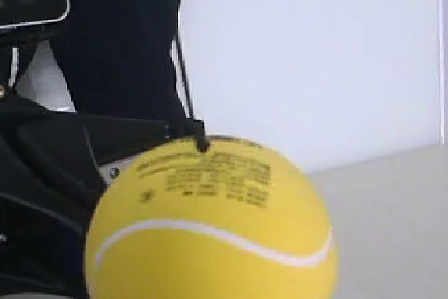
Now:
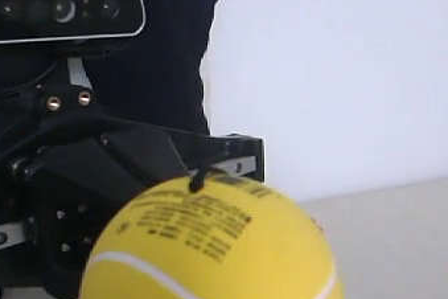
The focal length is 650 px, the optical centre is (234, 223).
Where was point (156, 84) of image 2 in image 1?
[129, 70]
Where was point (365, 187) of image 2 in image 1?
[347, 161]
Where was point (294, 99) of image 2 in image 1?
[270, 78]
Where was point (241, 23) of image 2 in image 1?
[211, 4]
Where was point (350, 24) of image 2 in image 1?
out of view
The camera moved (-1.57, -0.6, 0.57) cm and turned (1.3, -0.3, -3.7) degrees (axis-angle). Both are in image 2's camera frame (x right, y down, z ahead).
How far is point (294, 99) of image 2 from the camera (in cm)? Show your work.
Same point in image 1: (270, 78)
Lens distortion: small
With the camera's turn undone = (270, 78) rotated by (-1.3, 0.3, 3.7) degrees = (282, 96)
Parallax in x = 282 − 294 = -12 px
Pixels from centre = 282 − 234 = 48 px
Depth = (focal length × move right − pixels from centre × move ahead) ÷ parallax = (650 × (-1.57) − 48 × 0.57) ÷ (-12) = (-1020.5 − 27.36) ÷ (-12) = -1047.86 ÷ (-12) = 87.3 cm
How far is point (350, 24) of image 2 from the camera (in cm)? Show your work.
Same point in image 1: out of view, so can't triangulate
Estimated depth ≈ 87.1 cm
